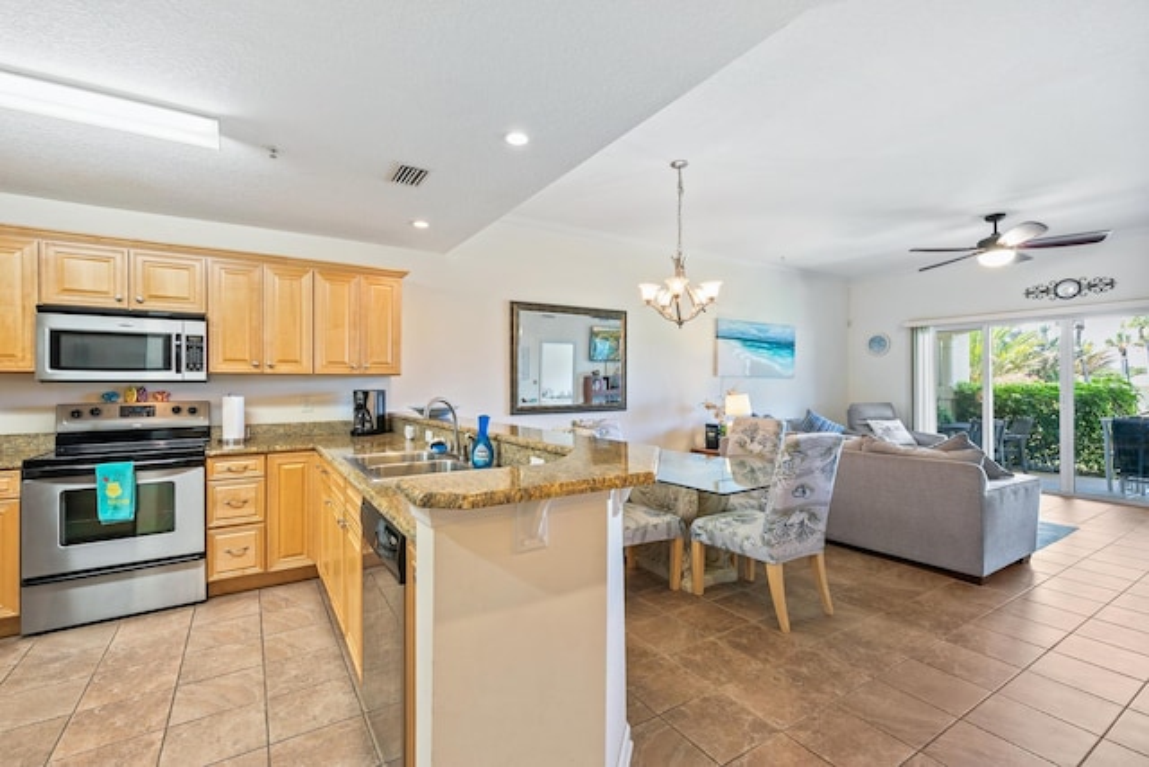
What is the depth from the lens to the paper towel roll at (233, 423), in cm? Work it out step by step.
Edge pixels: (233, 394), (233, 445)
Actual size parallel to the image plane: about 32.9 cm
Size in pixels = 445 - 394 = 51 px
Focal length: about 530 px
Depth = focal length * actual size / size in pixels = 530 * 32.9 / 51 = 341.9 cm
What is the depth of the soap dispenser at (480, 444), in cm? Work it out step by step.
Edge pixels: (482, 414), (482, 468)
Actual size parallel to the image plane: about 23.5 cm
Size in pixels = 468 - 414 = 54 px
Depth = focal length * actual size / size in pixels = 530 * 23.5 / 54 = 230.6 cm
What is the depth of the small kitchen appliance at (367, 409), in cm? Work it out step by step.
Edge pixels: (368, 389), (368, 435)
Actual size parallel to the image plane: about 33.5 cm
Size in pixels = 435 - 389 = 46 px
Depth = focal length * actual size / size in pixels = 530 * 33.5 / 46 = 386.0 cm
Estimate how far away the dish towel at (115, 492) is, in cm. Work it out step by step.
Edge pixels: (114, 462), (116, 523)
Actual size parallel to the image plane: about 32.4 cm
Size in pixels = sqrt((116 - 114)^2 + (523 - 462)^2) = 61 px
Depth = focal length * actual size / size in pixels = 530 * 32.4 / 61 = 281.5 cm
